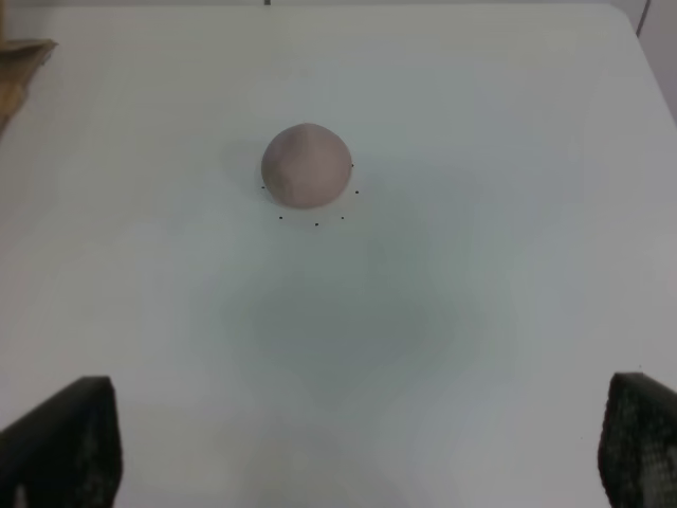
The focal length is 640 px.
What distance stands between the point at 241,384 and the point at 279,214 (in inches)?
5.82

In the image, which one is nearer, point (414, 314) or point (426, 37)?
point (414, 314)

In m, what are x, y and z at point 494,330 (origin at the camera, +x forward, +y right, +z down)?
(0.437, 0.104, 0.051)

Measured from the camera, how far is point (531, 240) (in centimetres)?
48.8

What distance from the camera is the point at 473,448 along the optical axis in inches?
15.13

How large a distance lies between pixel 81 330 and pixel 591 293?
35.0cm

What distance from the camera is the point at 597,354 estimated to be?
42.7 centimetres

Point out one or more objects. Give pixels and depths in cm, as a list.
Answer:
- round matte peach (307, 165): 48.1 cm

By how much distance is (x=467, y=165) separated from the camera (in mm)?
539

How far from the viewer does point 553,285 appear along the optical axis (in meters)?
0.462

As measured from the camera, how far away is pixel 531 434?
0.391 meters

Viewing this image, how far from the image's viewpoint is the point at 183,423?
390 mm

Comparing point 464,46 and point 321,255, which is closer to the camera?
point 321,255

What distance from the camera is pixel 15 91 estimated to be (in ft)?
1.797

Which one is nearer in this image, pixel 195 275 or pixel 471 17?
pixel 195 275

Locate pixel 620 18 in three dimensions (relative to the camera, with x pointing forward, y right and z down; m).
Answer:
(0.688, 0.296, -0.250)

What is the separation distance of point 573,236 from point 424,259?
0.117m

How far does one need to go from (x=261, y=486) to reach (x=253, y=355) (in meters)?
0.086
